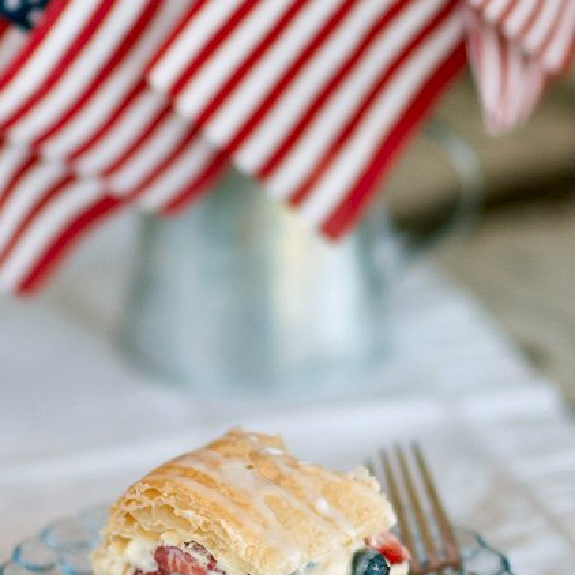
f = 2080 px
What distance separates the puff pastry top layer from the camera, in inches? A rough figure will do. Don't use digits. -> twenty-five inches
